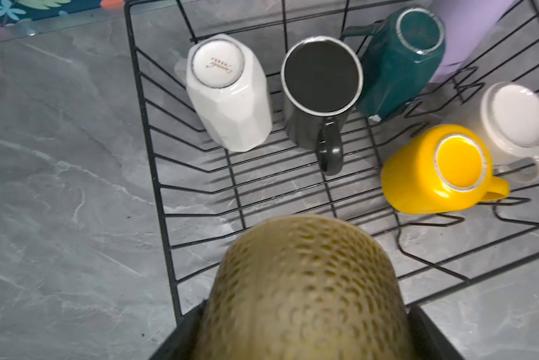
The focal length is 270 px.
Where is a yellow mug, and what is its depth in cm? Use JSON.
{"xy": [437, 177], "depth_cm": 24.3}
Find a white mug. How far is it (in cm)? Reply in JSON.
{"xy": [507, 115], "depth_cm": 28.2}
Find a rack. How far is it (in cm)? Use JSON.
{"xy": [219, 190], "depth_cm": 34.3}
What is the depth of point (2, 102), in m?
0.34
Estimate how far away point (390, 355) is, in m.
0.07
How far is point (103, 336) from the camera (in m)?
0.30
